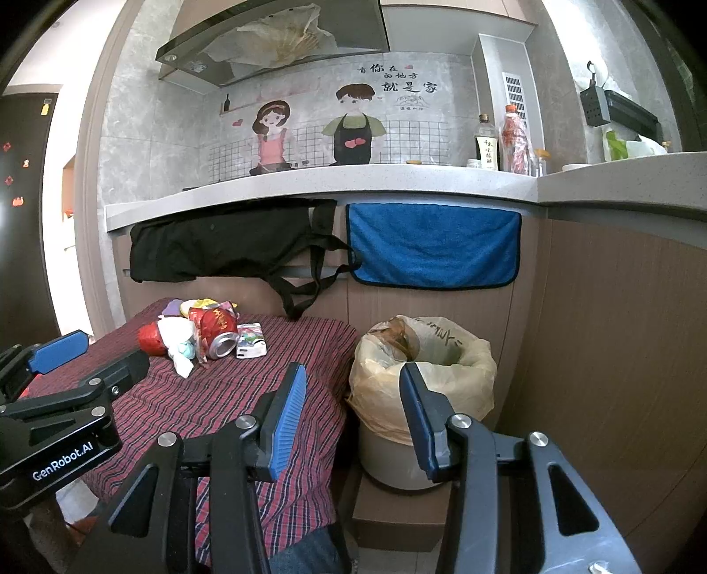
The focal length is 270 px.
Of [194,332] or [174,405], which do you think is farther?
[194,332]

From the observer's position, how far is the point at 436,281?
0.53 metres

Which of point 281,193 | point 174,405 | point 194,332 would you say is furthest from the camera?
point 281,193

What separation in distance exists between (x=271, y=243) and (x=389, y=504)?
599mm

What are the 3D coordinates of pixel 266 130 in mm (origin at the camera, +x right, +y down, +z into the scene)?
(-397, -782, 1036)

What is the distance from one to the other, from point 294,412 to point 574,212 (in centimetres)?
51.1

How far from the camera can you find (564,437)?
29.6cm

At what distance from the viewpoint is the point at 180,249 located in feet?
2.08

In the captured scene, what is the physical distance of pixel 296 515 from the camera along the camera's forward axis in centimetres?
22.6

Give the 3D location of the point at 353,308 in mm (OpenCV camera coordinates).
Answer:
(3, 20, 597)

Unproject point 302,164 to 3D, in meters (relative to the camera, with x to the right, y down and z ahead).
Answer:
(-0.215, -0.587, 1.061)

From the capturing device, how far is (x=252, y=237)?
575 mm

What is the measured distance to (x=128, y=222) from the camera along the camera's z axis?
0.65 meters

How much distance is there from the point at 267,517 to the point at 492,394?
36.4 centimetres

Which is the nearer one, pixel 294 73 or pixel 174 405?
pixel 174 405

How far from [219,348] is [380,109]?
1.06 metres

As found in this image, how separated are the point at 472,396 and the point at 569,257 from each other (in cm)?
29.0

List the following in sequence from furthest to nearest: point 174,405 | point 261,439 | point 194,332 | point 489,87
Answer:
point 489,87, point 194,332, point 174,405, point 261,439

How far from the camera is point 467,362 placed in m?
0.44

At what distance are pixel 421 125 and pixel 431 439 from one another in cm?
115.3

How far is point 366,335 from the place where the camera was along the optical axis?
1.641ft

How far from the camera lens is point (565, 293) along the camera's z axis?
36.7 cm
